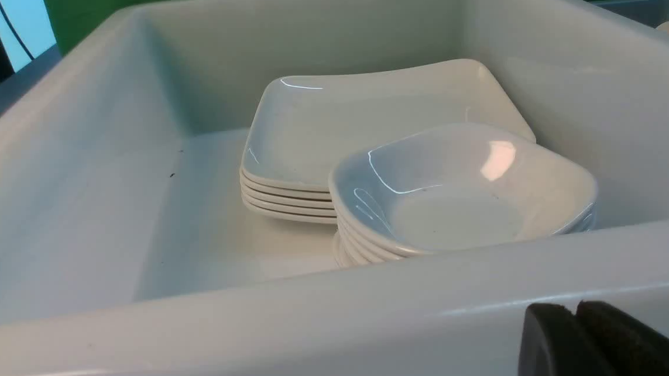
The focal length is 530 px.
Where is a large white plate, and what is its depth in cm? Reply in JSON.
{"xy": [328, 115], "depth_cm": 49.8}
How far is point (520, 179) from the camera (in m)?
0.294
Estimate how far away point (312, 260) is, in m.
0.393
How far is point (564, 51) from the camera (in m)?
0.397
